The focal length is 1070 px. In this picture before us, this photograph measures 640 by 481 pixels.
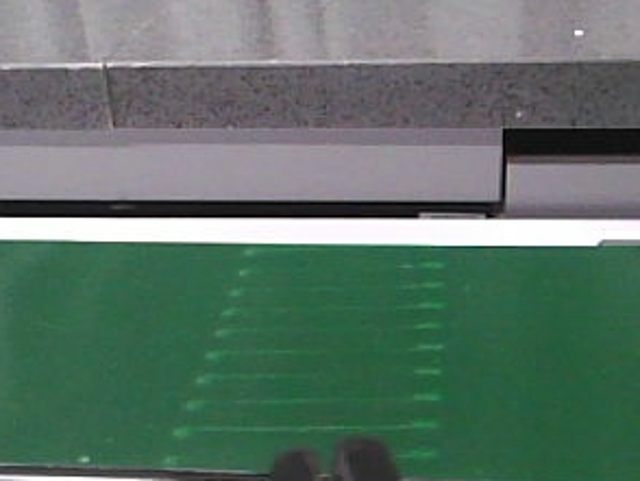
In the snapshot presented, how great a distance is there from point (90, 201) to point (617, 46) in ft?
1.044

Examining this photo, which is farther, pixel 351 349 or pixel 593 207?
pixel 593 207

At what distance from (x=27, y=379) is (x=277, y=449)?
95mm

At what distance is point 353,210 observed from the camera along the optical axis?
2.083ft

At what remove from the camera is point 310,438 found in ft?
1.053

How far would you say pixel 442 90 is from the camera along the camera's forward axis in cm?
57.7

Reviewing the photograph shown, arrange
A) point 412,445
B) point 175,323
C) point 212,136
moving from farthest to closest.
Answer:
point 212,136
point 175,323
point 412,445

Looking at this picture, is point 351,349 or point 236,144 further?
point 236,144

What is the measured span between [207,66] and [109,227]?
11.9cm

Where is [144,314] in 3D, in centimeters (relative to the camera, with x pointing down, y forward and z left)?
(2.7, 39.3, 6.4)

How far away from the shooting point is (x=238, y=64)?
58.7cm

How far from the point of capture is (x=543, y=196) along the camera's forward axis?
24.28 inches

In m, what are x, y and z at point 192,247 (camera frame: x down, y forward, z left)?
(0.003, 0.440, 0.052)

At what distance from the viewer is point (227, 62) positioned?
1.945 feet

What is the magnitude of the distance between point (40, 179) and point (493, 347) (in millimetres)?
371

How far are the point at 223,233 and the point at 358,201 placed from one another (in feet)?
0.269

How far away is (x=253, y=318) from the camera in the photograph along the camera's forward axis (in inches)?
15.20

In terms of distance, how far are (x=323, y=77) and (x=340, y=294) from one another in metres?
0.213

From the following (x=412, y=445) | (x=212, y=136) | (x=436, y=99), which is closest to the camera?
(x=412, y=445)

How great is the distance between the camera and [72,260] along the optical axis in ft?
1.429

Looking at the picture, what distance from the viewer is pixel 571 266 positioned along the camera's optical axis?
1.342 feet

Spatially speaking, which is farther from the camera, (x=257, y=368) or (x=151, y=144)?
(x=151, y=144)

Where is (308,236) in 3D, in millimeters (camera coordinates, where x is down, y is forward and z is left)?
(-2, 606, 7)
